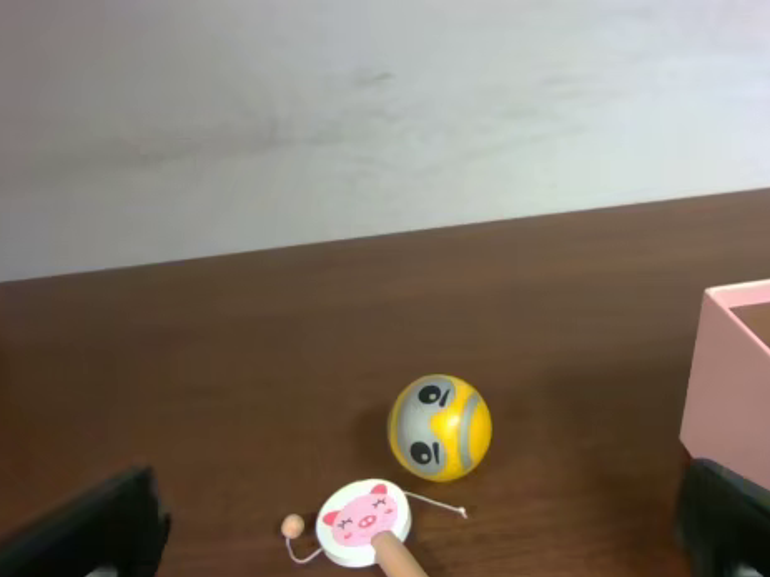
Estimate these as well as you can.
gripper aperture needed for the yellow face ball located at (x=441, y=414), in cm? Approx. 5.5cm
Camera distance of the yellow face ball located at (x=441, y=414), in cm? Approx. 28.2cm
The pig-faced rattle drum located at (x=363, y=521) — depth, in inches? Approx. 11.1in
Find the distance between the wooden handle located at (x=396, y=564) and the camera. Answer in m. Approx. 0.256m
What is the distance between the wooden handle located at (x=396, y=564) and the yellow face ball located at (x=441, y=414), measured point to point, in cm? Approx. 7.4cm
